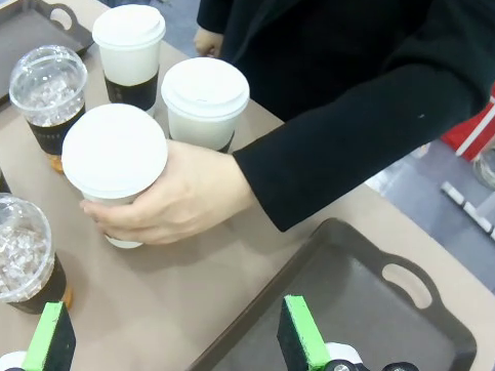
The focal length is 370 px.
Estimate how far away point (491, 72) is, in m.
0.318
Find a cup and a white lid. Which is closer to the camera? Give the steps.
Cup: at (129, 31), depth ≈ 39.9 cm
White lid: at (116, 148), depth ≈ 30.3 cm
Depths: 30.3 < 39.9
Closer: white lid
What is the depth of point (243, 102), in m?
0.357
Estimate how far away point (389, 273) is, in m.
0.448
